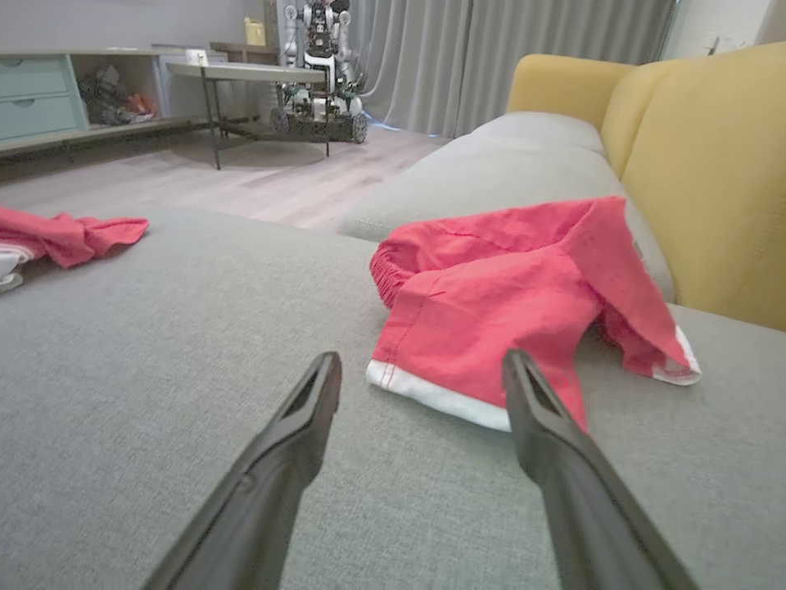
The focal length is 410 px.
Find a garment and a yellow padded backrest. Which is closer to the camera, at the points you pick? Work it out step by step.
Garment: pixel (499, 281), depth ≈ 27.1 cm
Yellow padded backrest: pixel (779, 174), depth ≈ 45.3 cm
Compare the depths: 27.1 < 45.3
Closer to the camera: garment
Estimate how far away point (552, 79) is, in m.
2.379
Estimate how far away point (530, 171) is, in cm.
89.2
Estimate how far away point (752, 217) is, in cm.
48.6
